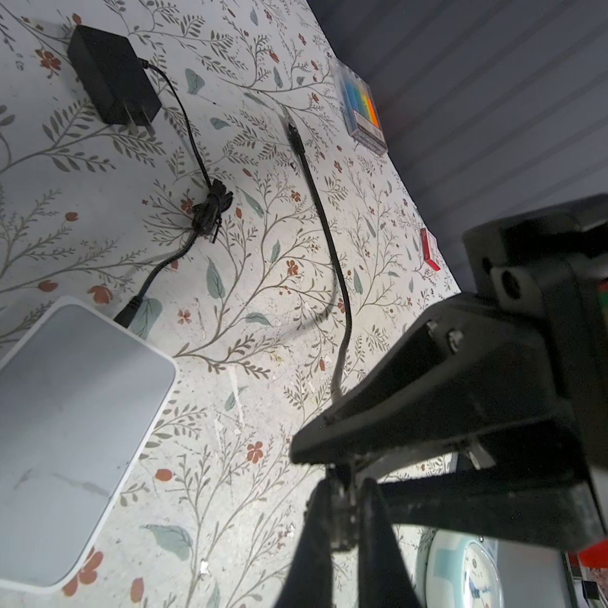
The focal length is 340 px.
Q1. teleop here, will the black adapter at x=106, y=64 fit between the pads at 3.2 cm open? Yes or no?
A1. No.

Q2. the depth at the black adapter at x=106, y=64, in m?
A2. 0.225 m.

